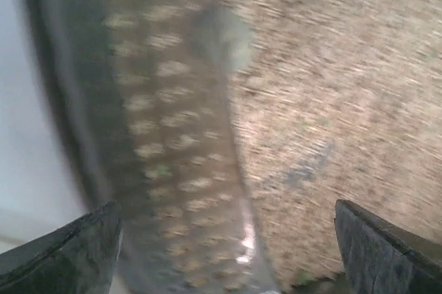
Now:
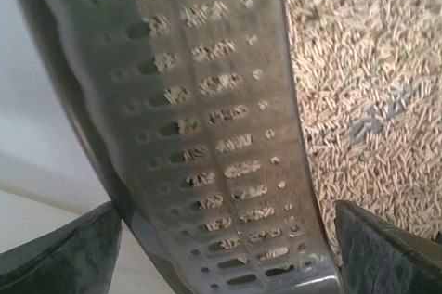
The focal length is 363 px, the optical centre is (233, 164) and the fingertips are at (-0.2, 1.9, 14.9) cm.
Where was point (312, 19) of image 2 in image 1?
[252, 95]
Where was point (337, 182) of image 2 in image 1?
[278, 220]
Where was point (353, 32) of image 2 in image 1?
[282, 104]
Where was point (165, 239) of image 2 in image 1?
[139, 263]
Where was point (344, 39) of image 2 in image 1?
[276, 109]
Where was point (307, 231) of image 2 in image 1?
[253, 256]
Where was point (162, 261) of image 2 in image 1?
[140, 283]
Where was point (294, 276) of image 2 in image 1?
out of view
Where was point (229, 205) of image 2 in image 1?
[190, 233]
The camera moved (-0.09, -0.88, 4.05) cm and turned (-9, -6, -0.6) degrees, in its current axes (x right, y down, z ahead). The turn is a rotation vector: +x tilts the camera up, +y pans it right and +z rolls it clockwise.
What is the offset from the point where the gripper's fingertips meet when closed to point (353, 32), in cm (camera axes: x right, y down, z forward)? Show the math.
Match in image 1: (282, 104)
Lens distortion: small
Without the rotation = (282, 104) rotated by (9, 6, 0.6) degrees = (325, 42)
Shift in x = 325 - 353 = -28 px
Pixels from centre = 325 - 233 = 92 px
Depth = (focal length · move right - pixels from centre · move ahead) / shift = (363 · (-0.09) - 92 · 4.05) / (-28) = (-32.67 - 372.6) / (-28) = -405.27 / (-28) = 14.5 cm
Right of the camera = (x - centre x) · depth / focal length = (353 - 233) · 14.5 / 363 = 4.8 cm
Down from the camera = (y - centre y) · depth / focal length = (32 - 164) · 14.5 / 363 = -5.3 cm
From the fingertips = (right, down, depth) - fingertips = (4.8, -5.3, 14.5) - (-0.2, 1.9, 14.9) = (5.0, -7.2, -0.4) cm
Between the fingers? no
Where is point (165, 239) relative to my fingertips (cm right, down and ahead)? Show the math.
Match in image 1: (139, 263)
Lens distortion: small
Without the rotation = (139, 263) rotated by (9, 6, 0.6) degrees = (180, 202)
Shift in y = 202 - 239 = -37 px
Pixels from centre = 202 - 164 = 38 px
Depth = (focal length · move down - pixels from centre · move ahead) / shift = (363 · (-0.88) - 38 · 4.05) / (-37) = (-319.44 - 153.9) / (-37) = -473.34 / (-37) = 12.8 cm
Right of the camera = (x - centre x) · depth / focal length = (165 - 233) · 12.8 / 363 = -2.4 cm
Down from the camera = (y - centre y) · depth / focal length = (239 - 164) · 12.8 / 363 = 2.6 cm
From the fingertips = (right, down, depth) - fingertips = (-2.4, 2.6, 12.8) - (-0.2, 1.9, 14.9) = (-2.2, 0.7, -2.1) cm
Between the fingers? maybe
